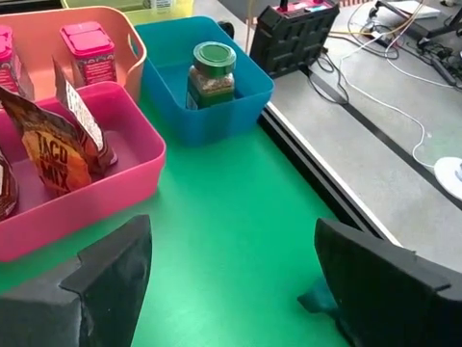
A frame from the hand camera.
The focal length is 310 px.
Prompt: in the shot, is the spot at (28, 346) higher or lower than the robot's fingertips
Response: The spot at (28, 346) is lower in the shot.

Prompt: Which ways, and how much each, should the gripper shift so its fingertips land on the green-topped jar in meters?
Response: Measured from the fingertips in the gripper frame, the green-topped jar lies 0.007 meters left, 0.022 meters up and 0.252 meters forward.

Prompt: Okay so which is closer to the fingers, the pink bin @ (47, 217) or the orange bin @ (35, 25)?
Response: Out of the pink bin @ (47, 217) and the orange bin @ (35, 25), the TCP is closer to the pink bin.

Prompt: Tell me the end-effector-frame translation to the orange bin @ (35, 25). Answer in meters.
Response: The hand-frame displacement from the fingertips to the orange bin @ (35, 25) is 0.232 meters left, 0.096 meters up and 0.344 meters forward.

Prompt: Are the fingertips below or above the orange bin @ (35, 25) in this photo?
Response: The fingertips appear below the orange bin @ (35, 25) in the photo.

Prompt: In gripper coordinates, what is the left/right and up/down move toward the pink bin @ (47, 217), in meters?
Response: Aligning the claw with the pink bin @ (47, 217) in the tool frame takes 0.142 meters left and 0.067 meters down.

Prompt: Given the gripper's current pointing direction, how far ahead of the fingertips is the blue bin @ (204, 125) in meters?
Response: In the pointing direction, the distance still to close between the jaws and the blue bin @ (204, 125) is 0.261 meters.

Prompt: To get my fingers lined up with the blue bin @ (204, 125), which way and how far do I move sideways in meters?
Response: Seen from the wrist camera, the blue bin @ (204, 125) is offset from the fingertips by 0.014 meters left.

